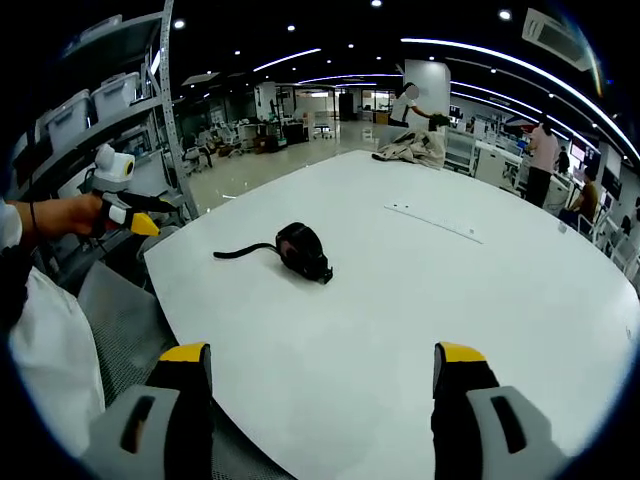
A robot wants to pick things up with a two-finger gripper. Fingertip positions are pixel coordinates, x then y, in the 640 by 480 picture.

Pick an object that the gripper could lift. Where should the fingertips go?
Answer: [[271, 251], [319, 236]]

